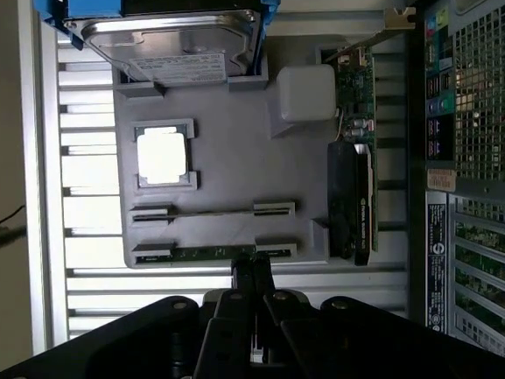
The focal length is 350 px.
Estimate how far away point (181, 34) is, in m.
0.184
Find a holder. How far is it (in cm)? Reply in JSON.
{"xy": [233, 169], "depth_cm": 31.7}
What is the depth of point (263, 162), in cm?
31.6
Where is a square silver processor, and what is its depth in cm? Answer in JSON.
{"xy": [162, 153], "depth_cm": 30.6}
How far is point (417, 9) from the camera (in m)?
0.296
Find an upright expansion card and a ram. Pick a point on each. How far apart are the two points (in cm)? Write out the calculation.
Upright expansion card: at (356, 178), depth ≈ 24.5 cm
Ram: at (193, 252), depth ≈ 31.3 cm
Offset across the image ≈ 14.0 cm
Depth offset = 31.3 - 24.5 = 6.8 cm
Distance = √(offset across the image² + depth offset²) = √(14.0² + 6.8²) = 15.6 cm
